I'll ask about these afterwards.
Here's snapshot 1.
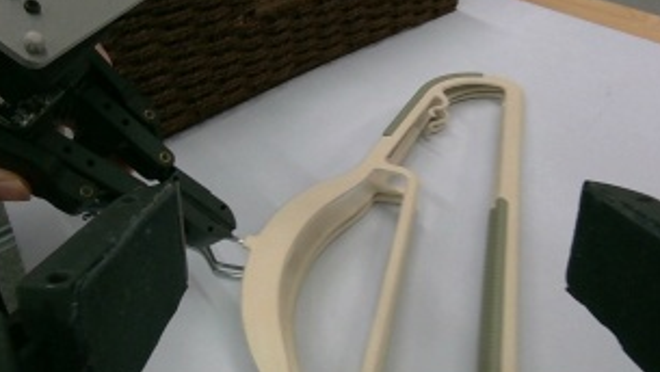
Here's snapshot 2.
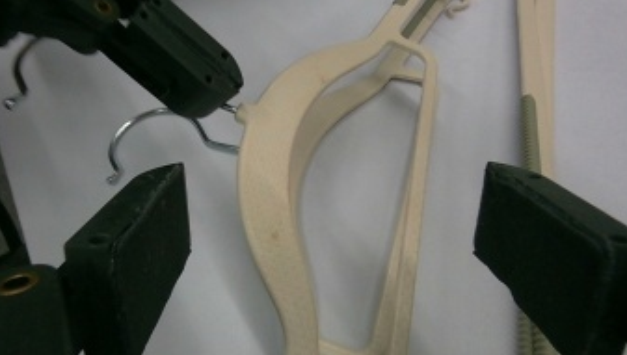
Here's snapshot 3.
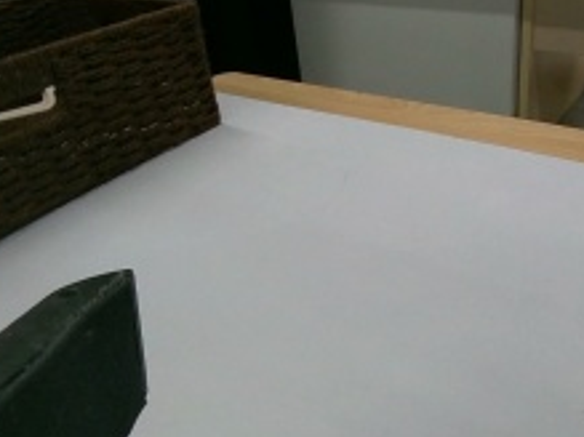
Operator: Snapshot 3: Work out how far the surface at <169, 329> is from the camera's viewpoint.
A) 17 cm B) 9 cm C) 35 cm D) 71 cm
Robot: C
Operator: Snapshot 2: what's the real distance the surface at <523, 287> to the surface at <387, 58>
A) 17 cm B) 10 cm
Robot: A
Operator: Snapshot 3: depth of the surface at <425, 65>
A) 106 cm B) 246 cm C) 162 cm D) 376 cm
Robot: C
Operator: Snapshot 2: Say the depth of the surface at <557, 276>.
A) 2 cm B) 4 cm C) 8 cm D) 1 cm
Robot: C
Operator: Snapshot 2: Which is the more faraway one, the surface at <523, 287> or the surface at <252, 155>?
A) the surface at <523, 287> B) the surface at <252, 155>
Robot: B
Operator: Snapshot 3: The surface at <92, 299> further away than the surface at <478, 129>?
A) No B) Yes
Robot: A
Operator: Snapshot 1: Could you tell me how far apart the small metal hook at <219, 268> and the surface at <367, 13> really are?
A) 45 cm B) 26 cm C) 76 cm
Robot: B
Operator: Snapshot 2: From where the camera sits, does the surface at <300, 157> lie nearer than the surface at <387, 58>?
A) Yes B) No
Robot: A
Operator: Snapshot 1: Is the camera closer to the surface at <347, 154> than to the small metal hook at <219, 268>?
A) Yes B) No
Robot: B
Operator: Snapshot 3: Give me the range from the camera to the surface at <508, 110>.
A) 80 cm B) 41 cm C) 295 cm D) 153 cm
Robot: D
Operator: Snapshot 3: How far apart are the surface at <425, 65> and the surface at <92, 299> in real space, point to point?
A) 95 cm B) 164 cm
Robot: B
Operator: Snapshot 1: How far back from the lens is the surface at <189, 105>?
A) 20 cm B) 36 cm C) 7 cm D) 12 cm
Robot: B
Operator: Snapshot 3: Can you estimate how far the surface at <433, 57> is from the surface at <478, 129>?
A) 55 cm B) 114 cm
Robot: B
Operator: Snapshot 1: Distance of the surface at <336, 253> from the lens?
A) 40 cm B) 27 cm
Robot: B
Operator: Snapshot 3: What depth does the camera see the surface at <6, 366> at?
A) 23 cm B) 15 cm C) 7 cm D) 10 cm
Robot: C
